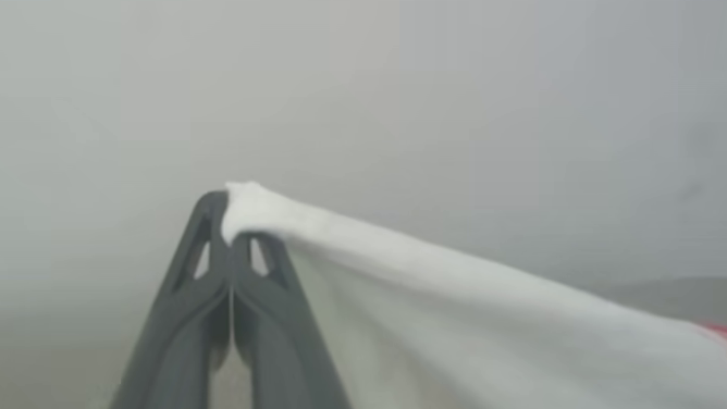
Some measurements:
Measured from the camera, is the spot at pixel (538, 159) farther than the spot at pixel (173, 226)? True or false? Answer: True.
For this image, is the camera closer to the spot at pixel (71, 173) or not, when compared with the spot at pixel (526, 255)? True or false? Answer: True.
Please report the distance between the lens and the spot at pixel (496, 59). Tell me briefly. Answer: Around 61.8 cm.
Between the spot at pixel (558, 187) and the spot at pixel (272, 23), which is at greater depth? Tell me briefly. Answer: The spot at pixel (558, 187) lies farther out.
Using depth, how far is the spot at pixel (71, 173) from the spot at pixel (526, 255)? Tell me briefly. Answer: Roughly 59.5 cm in a straight line.
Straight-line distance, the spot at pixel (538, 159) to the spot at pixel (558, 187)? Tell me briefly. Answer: Best guess: 5.9 cm.
